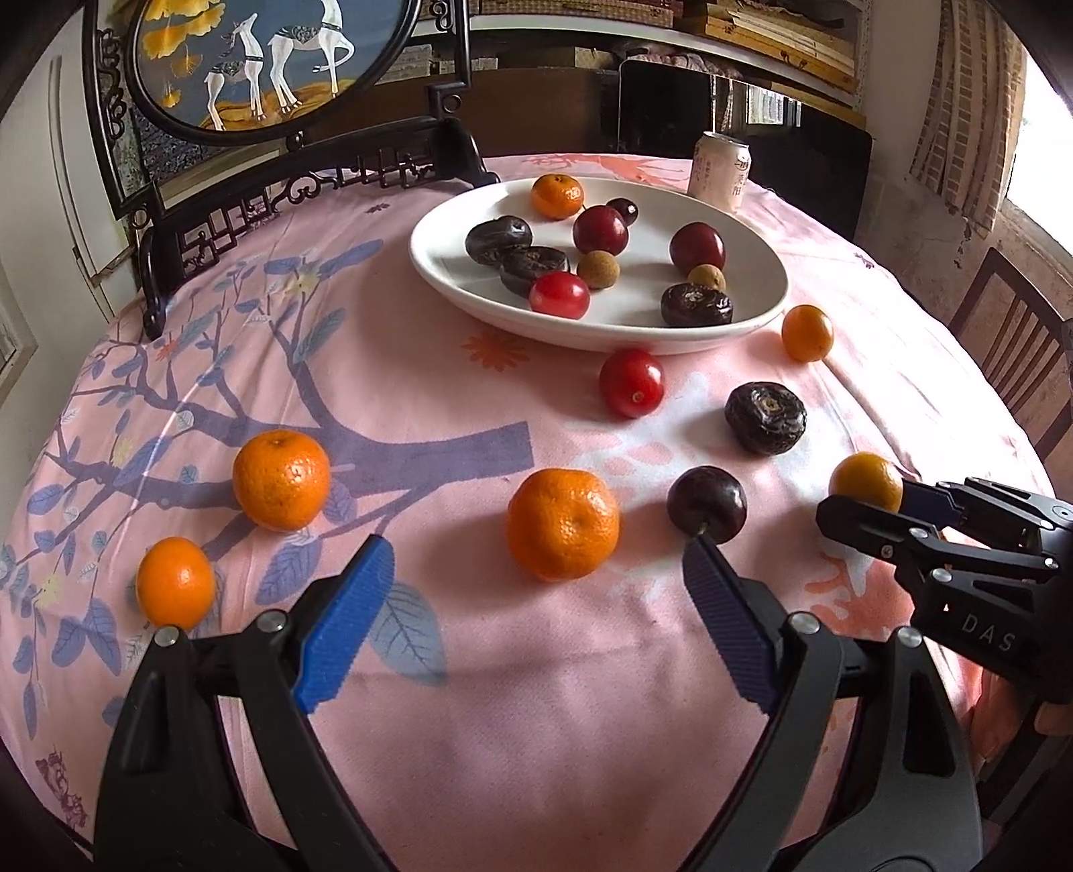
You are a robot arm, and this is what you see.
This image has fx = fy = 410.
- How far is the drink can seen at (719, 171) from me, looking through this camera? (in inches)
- Approximately 13.7 inches.
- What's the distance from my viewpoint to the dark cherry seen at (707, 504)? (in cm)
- Approximately 13.5 centimetres.
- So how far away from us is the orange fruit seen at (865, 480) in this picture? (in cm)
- Approximately 12.6 centimetres.
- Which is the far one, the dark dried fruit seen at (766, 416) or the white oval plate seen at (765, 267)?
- The white oval plate.
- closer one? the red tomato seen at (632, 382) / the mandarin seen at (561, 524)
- The mandarin.
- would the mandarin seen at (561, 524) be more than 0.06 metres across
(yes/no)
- No.
